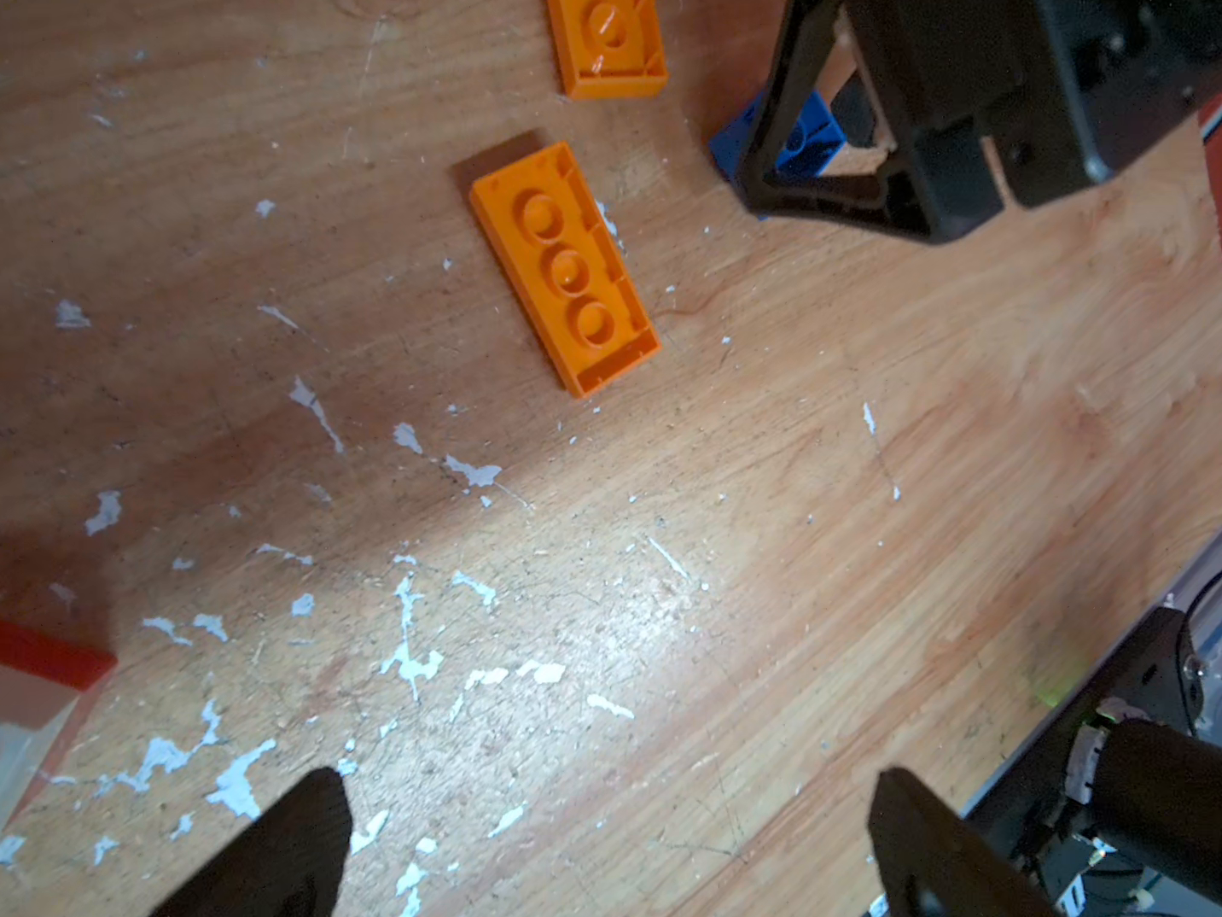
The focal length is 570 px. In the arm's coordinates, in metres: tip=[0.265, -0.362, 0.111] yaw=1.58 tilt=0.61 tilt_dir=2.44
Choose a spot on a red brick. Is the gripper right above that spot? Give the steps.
Red brick: at (19, 650)
Spot straight below the gripper: (485, 639)
Offset right in the image ≈ -0.107 m
Offset up in the image ≈ 0.013 m
Image right, in the arm's axes = (cos(yaw), sin(yaw)) = (cos(1.58), sin(1.58)) = (-0.009, 1.000)
Image up, in the arm's axes = (-sin(yaw), cos(yaw)) = (-1.000, -0.009)
Move = offset right × image right + offset up × image up = -0.107 × (-0.009, 1.000) + 0.013 × (-1.000, -0.009) = (-0.012, -0.107) m
New position = tip + move = (0.265, -0.362) + (-0.012, -0.107) = (0.253, -0.469) m
Distance to move = √((-0.012)² + (-0.107)²) = 0.108 m
Lined up (within 0.02 m)? 0.108 ≥ 0.02, so no
